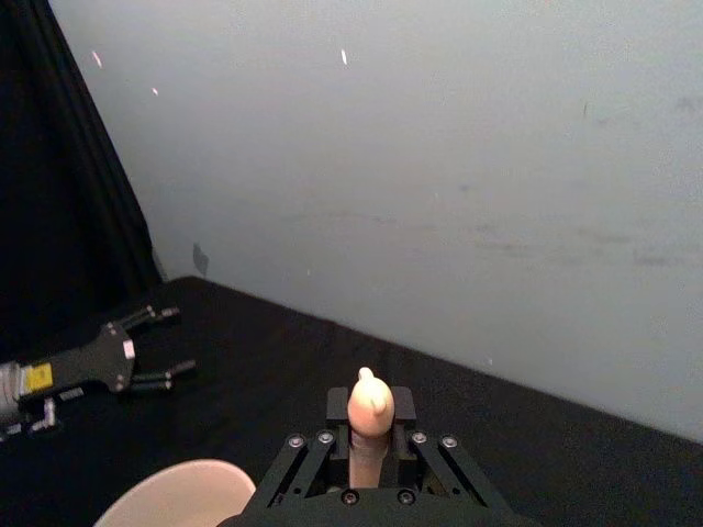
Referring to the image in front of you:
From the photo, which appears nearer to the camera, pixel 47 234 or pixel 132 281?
pixel 47 234

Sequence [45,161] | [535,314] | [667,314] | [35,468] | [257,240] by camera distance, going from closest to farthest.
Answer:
[667,314], [535,314], [35,468], [257,240], [45,161]

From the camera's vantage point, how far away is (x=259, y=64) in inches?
21.34

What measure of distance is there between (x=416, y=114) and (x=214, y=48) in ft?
1.08

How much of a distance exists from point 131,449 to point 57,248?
623mm

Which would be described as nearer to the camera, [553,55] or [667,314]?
[553,55]

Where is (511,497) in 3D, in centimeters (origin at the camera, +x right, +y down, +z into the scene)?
(13.6, 19.7, 36.0)

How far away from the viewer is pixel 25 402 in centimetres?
38.0

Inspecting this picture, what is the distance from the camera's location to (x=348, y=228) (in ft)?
1.85

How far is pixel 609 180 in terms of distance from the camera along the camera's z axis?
34.1 cm

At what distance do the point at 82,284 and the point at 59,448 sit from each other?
0.55 meters

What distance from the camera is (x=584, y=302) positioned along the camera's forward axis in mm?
397

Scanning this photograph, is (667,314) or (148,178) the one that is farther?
(148,178)

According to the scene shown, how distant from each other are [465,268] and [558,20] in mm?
241

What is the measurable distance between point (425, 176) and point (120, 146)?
75.0 cm

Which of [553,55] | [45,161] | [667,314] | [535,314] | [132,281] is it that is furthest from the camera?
[132,281]

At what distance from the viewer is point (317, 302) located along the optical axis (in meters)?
0.68

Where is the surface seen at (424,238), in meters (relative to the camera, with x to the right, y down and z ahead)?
(0.085, -0.028, 0.489)

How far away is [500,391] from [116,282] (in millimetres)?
888

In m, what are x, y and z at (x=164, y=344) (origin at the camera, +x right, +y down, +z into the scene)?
(-0.301, 0.131, 0.700)

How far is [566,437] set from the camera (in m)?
0.40

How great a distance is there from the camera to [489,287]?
1.506 feet

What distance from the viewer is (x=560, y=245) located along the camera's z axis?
38.9cm
